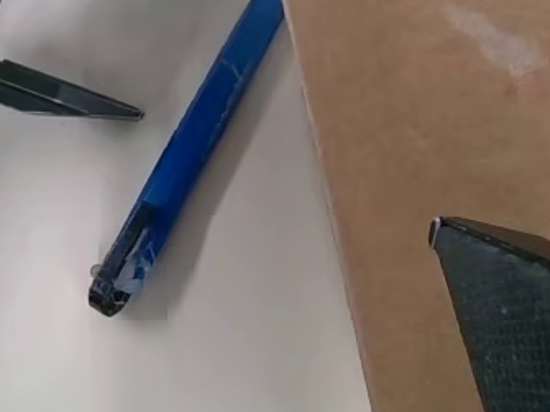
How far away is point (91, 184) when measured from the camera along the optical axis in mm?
222

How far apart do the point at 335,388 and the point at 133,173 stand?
3.82 inches

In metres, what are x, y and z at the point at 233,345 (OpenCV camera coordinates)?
(-0.012, 0.040, 0.189)

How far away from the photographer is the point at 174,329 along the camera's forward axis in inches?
7.74

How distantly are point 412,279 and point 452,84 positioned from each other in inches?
1.59

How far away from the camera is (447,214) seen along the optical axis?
12.6 cm

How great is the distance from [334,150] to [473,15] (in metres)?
0.039

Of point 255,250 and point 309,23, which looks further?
point 255,250

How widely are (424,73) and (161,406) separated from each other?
11.9cm

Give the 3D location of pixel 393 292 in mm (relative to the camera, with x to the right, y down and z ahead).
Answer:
(21, 16, 124)

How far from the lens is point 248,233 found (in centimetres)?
19.9

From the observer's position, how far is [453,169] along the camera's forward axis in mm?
128

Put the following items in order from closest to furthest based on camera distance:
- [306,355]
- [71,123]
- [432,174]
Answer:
[432,174] → [306,355] → [71,123]

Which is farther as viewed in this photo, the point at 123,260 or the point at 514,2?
the point at 123,260

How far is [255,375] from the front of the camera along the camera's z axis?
0.184 metres

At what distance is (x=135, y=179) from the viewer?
0.714ft

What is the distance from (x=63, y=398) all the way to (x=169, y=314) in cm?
4.4

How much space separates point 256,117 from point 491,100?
9.4cm

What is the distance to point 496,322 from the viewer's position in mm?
88

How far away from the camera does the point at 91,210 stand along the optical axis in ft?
0.718

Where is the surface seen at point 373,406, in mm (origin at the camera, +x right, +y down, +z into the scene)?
(17, 35, 119)

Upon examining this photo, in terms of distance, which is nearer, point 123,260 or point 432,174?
point 432,174

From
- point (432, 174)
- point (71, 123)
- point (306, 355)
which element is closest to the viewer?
point (432, 174)
